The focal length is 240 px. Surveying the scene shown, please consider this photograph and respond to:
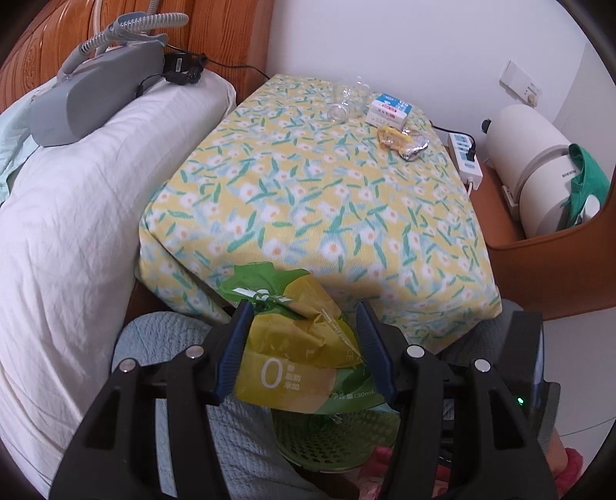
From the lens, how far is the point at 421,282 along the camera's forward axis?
0.20m

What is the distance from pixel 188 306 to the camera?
0.835 feet

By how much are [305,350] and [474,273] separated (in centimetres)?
22.3

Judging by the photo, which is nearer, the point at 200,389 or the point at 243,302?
the point at 200,389

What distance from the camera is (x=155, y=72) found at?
0.28 metres

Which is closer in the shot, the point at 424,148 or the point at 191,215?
the point at 191,215

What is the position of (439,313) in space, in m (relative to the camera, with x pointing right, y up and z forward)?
(0.152, -0.071, 0.228)

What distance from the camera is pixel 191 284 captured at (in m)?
0.24

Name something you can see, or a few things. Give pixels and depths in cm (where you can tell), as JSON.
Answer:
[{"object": "flowered table", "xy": [308, 192], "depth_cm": 23.7}, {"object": "green mesh trash basket", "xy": [330, 439]}, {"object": "white cylinder appliance", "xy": [535, 162]}, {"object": "power strip", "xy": [467, 157], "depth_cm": 40.1}, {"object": "clear bottle", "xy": [346, 102]}, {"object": "white pillow", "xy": [77, 200]}]

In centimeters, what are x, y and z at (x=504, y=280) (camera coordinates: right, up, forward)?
(37.3, -5.6, 31.9)

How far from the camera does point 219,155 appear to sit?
251mm

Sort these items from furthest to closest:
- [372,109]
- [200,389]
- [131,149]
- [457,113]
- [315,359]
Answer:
[457,113], [372,109], [131,149], [315,359], [200,389]

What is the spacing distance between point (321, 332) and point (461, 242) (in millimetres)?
228

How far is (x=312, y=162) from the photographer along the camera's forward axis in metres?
0.27

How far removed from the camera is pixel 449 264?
0.21 meters

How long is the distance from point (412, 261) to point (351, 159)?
157mm

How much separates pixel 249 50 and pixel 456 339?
0.60 m

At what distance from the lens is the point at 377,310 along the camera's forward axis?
0.795 feet
